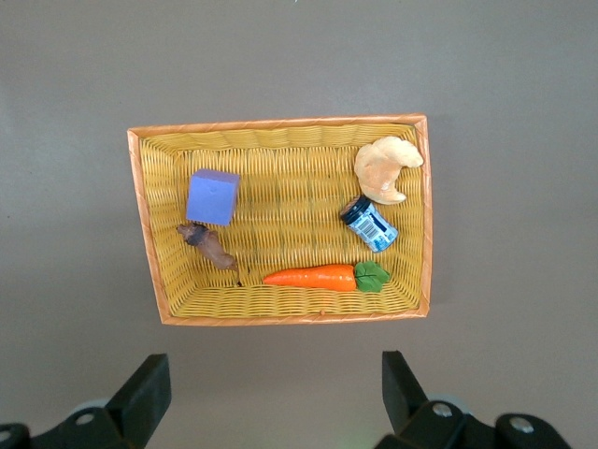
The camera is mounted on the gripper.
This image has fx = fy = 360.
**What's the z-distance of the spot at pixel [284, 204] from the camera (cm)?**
The camera is 54.7 cm from the spot at pixel [284, 204].

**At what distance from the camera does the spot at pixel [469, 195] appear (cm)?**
It's roughly 54.2 cm from the lens.

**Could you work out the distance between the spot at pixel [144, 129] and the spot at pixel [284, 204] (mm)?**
Straight line: 216 mm.

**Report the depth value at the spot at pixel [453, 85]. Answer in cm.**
51.0 cm or so.

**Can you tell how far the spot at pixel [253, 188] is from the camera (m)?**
Its depth is about 0.541 m.

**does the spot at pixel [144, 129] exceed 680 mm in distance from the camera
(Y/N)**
N

